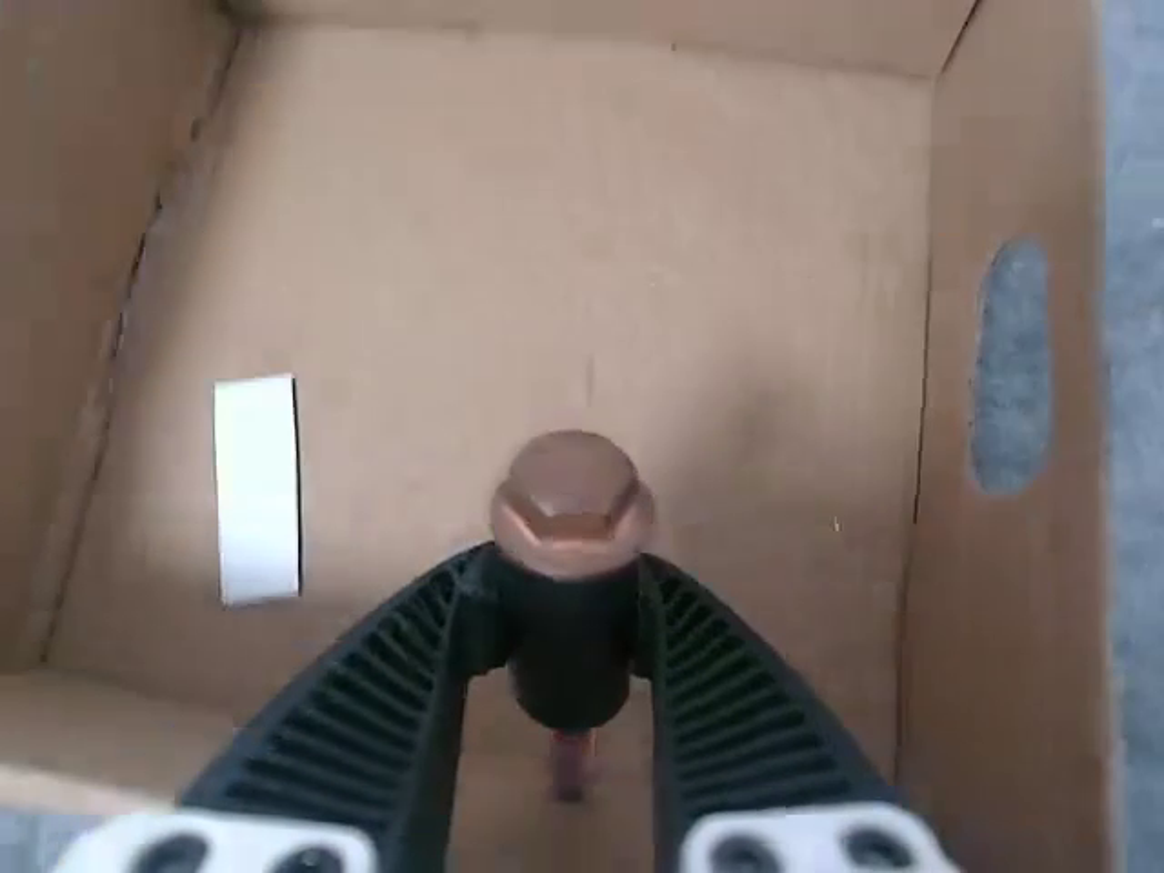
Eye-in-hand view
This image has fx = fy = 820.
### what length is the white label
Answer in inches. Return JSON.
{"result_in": 2.1}

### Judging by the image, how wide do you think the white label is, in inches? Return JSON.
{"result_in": 0.7}

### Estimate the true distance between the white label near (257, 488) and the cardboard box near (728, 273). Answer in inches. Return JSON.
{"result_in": 4.9}

